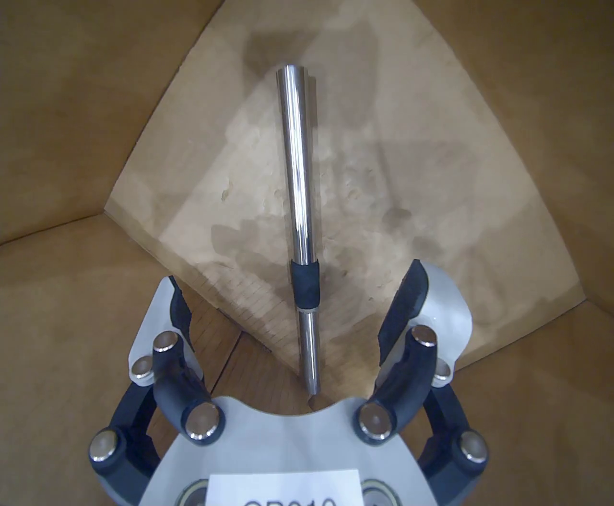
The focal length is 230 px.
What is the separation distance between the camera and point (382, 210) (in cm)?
14.7

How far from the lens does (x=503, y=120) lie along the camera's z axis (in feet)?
0.357

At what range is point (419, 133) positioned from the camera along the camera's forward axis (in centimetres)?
12.6

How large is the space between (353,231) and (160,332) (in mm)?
119

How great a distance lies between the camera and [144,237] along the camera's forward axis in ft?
0.566

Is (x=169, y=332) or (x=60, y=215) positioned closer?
(x=169, y=332)

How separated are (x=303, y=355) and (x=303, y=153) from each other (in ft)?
0.490

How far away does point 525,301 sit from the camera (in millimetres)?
160

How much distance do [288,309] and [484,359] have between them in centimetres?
16.2

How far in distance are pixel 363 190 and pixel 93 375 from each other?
175 mm

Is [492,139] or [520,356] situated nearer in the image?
[492,139]

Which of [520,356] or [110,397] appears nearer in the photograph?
[110,397]

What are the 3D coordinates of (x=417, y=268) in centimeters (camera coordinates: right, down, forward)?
(5.0, 0.7, 9.9)

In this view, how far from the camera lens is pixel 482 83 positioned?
10.4 centimetres

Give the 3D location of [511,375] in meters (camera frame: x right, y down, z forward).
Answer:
(0.150, 0.088, 0.156)

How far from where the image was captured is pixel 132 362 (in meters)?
0.080

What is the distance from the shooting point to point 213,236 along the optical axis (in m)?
0.167

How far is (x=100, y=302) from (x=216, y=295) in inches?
2.91

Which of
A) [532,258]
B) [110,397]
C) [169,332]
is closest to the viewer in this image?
[169,332]

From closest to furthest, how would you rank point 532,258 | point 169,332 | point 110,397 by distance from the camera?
point 169,332 < point 110,397 < point 532,258

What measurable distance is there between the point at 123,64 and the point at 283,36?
0.078 meters

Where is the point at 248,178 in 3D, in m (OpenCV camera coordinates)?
(-0.034, -0.046, 0.147)

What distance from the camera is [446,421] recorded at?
7.1cm
